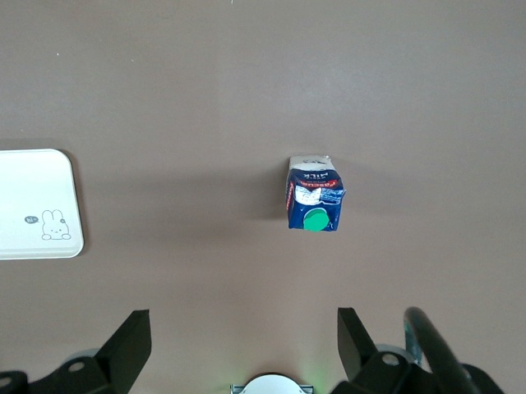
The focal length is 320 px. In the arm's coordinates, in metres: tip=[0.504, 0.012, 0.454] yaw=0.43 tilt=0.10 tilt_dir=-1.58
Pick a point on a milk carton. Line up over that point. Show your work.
Milk carton: pixel (315, 186)
Going straight down, the gripper lands at: (267, 180)
Error right in the image ≈ 0.068 m
Error up in the image ≈ 0.019 m
Image right, in the arm's axes = (cos(yaw), sin(yaw)) = (cos(0.43), sin(0.43)) = (0.909, 0.417)
Image up, in the arm's axes = (-sin(yaw), cos(yaw)) = (-0.417, 0.909)
Move = error right × image right + error up × image up = 0.068 × (0.909, 0.417) + 0.019 × (-0.417, 0.909) = (0.054, 0.046) m
Target = tip + move = (0.504, 0.012) + (0.054, 0.046) = (0.558, 0.058) m
Distance to move = √(0.054² + 0.046²) = 0.071 m
Lined up before the move (within 0.02 m)? 0.071 ≥ 0.02, so no
